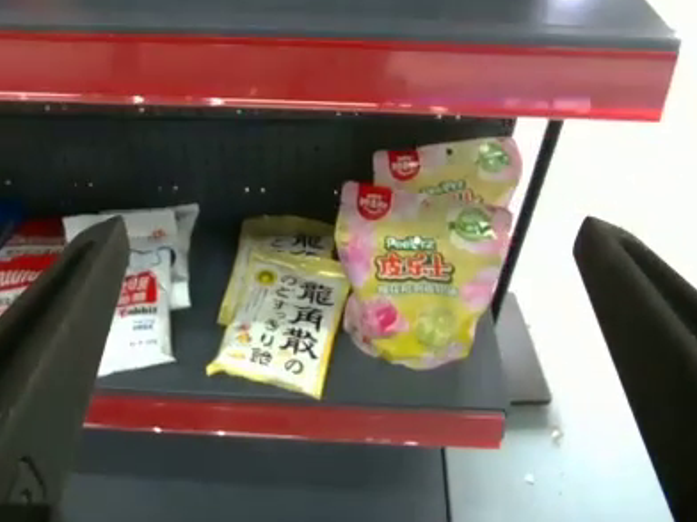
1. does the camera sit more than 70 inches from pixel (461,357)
No
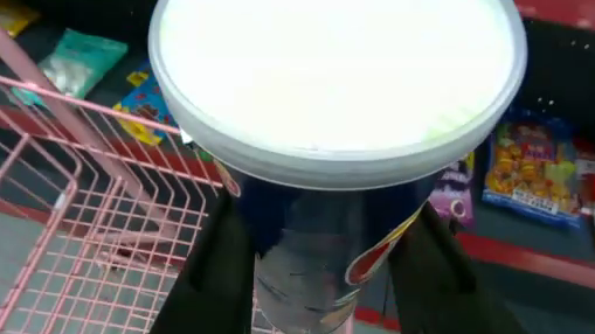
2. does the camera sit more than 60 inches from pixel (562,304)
No
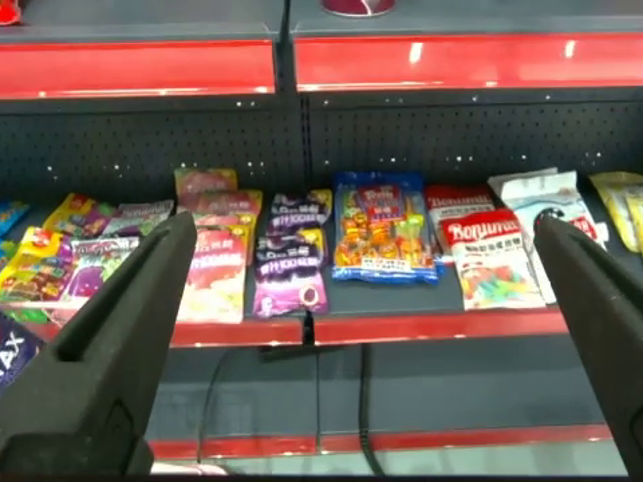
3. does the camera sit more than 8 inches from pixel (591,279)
No
